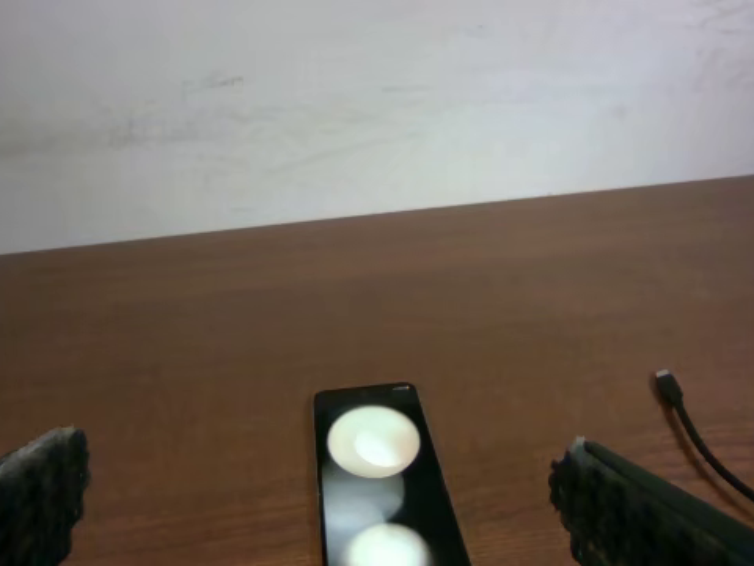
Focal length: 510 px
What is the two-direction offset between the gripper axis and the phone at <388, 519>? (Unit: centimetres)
3.1 centimetres right, 16.1 centimetres down.
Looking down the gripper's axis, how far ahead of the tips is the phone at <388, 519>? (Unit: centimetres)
11.8 centimetres.
